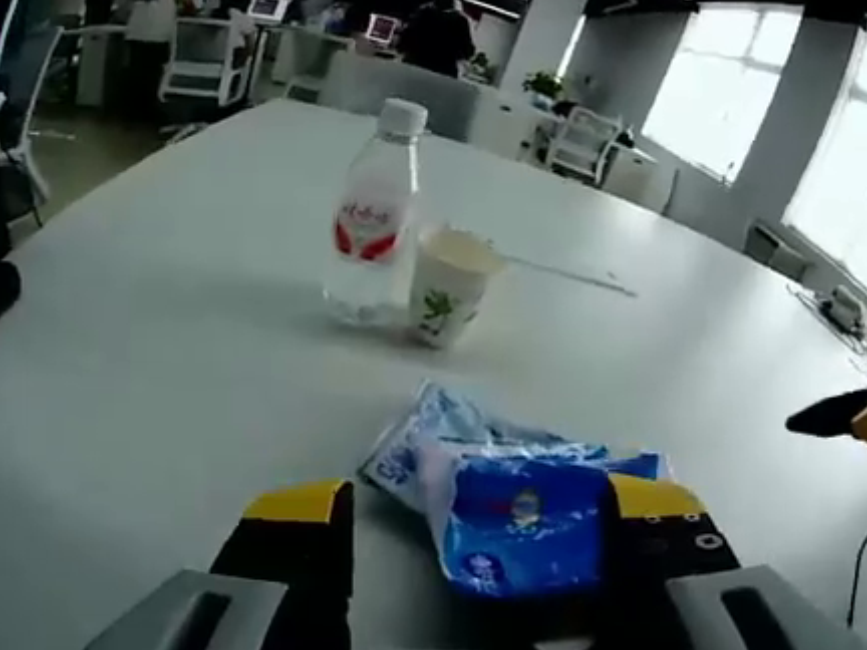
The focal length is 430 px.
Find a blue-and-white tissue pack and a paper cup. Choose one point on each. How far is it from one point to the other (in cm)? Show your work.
Blue-and-white tissue pack: at (506, 492), depth ≈ 18.3 cm
Paper cup: at (452, 305), depth ≈ 31.5 cm
Gap in the image plane ≈ 9.0 cm
Depth gap = 31.5 - 18.3 = 13.2 cm
Total distance = sqrt(gap in the image plane^2 + depth gap^2) = sqrt(9.0^2 + 13.2^2) = 16.0 cm
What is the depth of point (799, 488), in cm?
32.9
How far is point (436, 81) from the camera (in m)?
1.06
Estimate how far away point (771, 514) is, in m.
0.29
